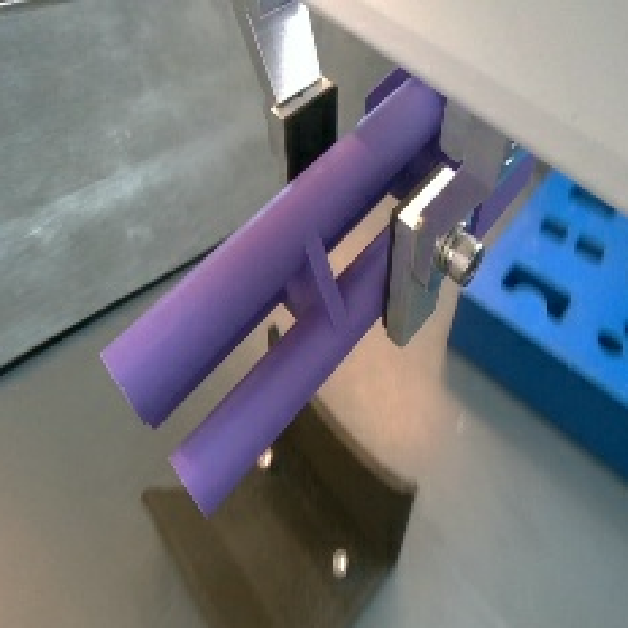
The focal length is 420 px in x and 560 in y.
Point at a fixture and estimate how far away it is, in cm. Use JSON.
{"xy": [296, 542], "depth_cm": 27.0}
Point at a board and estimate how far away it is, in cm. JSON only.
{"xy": [594, 299], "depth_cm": 33.9}
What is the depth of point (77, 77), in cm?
37.6
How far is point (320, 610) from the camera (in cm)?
24.9
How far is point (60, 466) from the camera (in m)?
0.298
